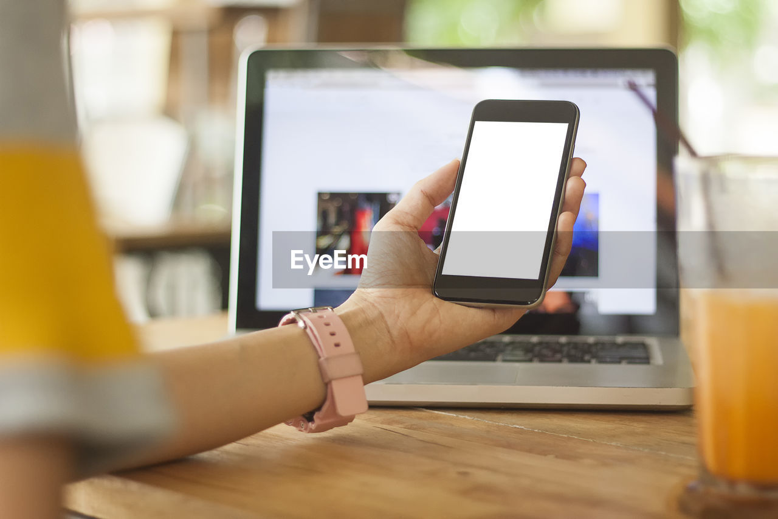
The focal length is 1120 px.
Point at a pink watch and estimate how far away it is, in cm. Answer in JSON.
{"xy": [331, 369], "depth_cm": 64.7}
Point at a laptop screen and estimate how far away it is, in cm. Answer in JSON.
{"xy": [423, 132], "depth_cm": 83.5}
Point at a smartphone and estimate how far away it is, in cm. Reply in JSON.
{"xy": [507, 204], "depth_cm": 70.0}
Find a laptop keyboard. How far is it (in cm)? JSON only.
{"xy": [554, 350], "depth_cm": 77.6}
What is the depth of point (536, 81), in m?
0.836
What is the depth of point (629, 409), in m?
0.695
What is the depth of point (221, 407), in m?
0.608
